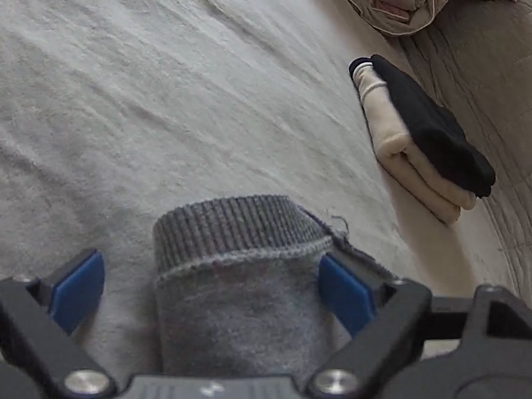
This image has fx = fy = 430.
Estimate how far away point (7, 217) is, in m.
0.13
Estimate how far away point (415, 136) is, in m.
0.42
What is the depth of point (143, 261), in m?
0.16
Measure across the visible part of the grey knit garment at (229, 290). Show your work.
Real size ~ 5.3 cm
Edge pixels: (156, 294), (317, 287)
Apparent size = sqrt((317 - 156)**2 + (294 - 287)**2) = 161 px
